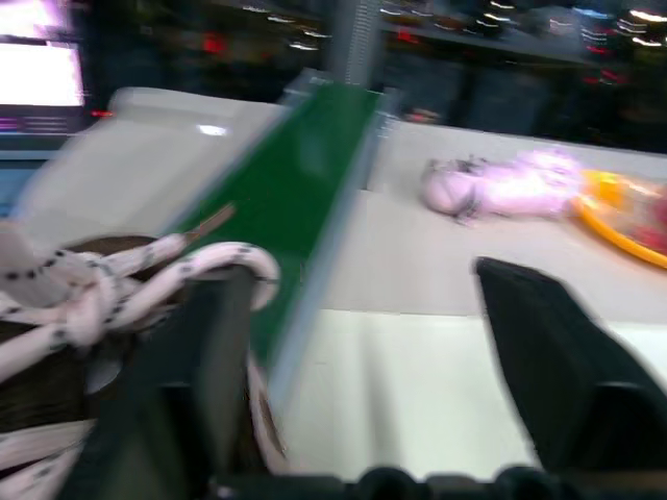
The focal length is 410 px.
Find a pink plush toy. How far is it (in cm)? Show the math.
Pixel: (536, 184)
Edge pixels: (422, 190), (582, 181)
Apparent span = √((582 − 422)² + (190 − 181)²) = 160 px
Physical span ≈ 14.7 cm
Depth = focal length × physical span / apparent span = 410 × 14.7 / 160 = 37.7 cm
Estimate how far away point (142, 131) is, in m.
0.410
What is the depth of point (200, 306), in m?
0.076
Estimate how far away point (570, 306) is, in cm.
7.5
